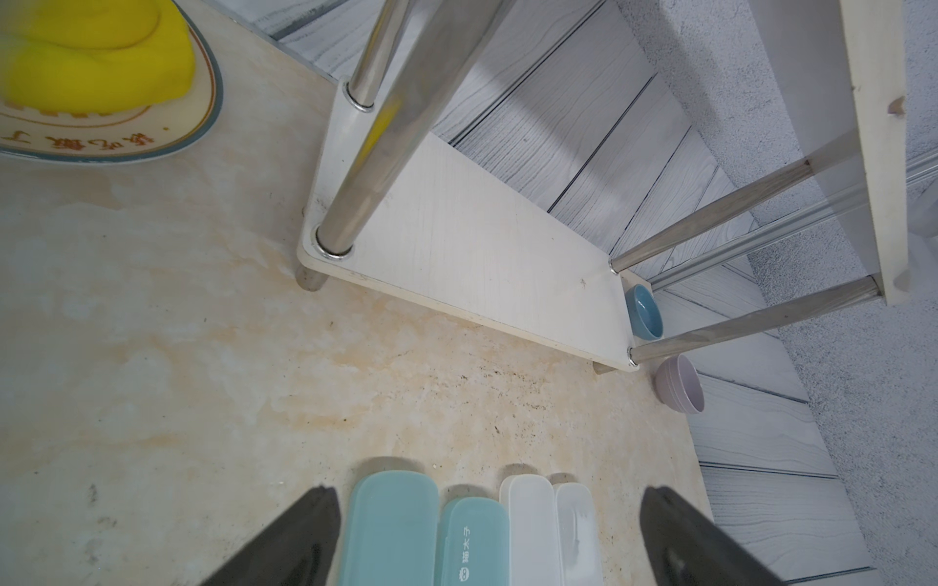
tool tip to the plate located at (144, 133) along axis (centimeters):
20.5
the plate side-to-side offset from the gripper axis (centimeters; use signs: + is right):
-24.3
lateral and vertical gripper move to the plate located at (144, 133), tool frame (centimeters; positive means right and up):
(-24.3, 8.9)
